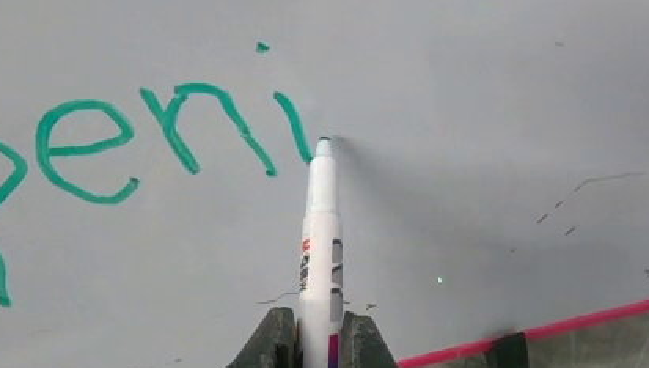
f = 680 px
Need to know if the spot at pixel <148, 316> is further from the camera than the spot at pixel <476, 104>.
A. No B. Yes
B
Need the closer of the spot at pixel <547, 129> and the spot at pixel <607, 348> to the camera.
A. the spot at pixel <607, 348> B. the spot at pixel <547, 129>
B
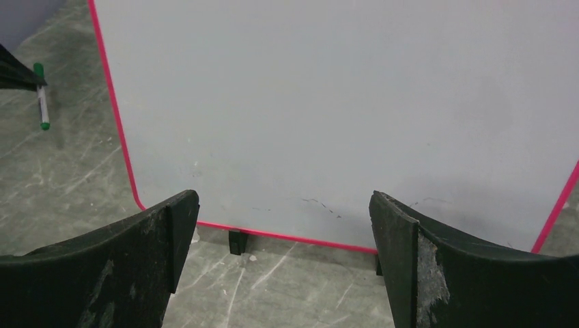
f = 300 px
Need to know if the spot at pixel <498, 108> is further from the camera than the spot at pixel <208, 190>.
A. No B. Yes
A
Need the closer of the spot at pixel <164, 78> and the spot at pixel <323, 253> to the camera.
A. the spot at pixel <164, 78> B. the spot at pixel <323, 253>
A
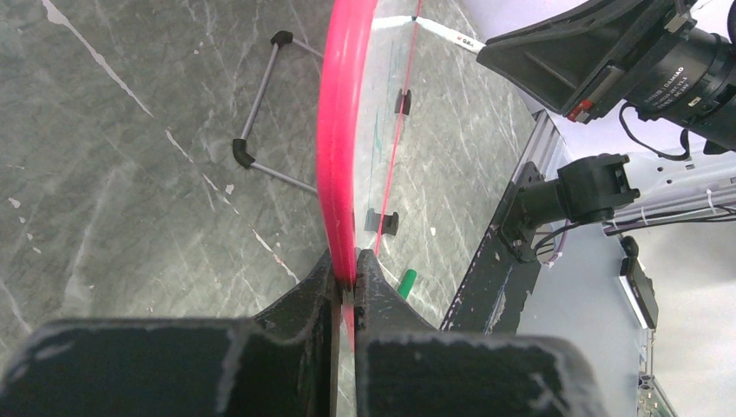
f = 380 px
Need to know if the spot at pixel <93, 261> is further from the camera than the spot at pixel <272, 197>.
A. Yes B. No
B
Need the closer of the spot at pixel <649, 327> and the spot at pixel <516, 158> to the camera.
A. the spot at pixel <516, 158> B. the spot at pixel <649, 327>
A
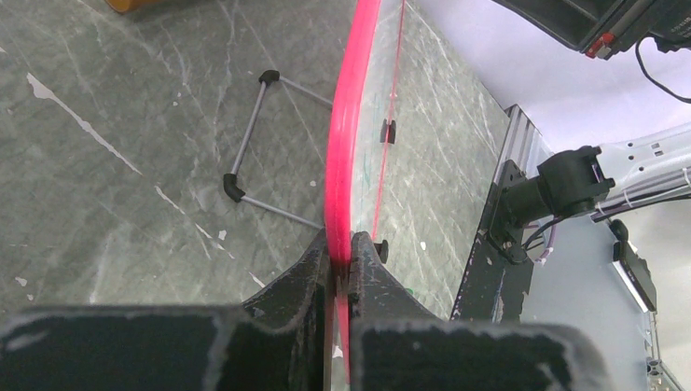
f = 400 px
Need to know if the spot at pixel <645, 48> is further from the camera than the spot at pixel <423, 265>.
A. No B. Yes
B
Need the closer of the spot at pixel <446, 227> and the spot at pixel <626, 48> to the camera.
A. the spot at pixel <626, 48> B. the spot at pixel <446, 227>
A
